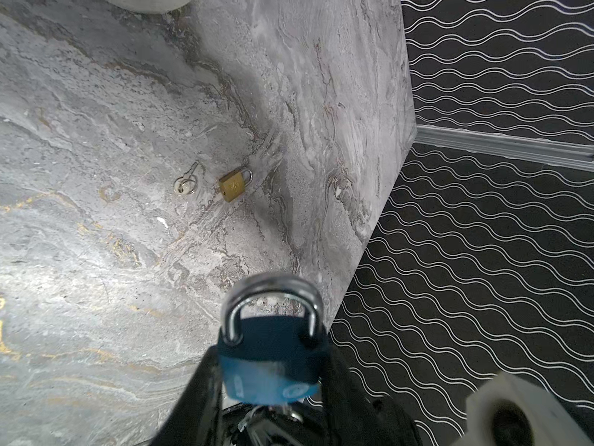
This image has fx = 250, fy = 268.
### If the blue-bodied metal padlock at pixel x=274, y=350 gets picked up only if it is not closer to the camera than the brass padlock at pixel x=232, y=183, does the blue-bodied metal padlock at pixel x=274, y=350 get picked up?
no

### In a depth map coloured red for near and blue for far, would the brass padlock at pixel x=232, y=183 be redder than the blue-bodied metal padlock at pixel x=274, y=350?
no

